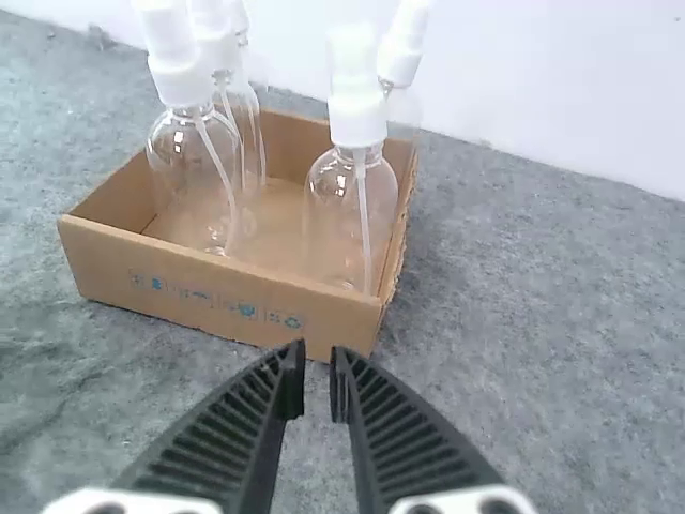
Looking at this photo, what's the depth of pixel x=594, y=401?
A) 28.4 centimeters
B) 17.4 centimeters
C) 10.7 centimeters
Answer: A
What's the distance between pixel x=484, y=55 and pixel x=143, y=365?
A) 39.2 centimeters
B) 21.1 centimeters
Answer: A
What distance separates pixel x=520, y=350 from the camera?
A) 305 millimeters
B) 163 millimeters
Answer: A
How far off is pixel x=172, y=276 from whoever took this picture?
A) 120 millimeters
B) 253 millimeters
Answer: B
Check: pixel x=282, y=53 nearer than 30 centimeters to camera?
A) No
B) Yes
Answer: A
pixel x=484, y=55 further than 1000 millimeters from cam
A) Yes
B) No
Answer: B
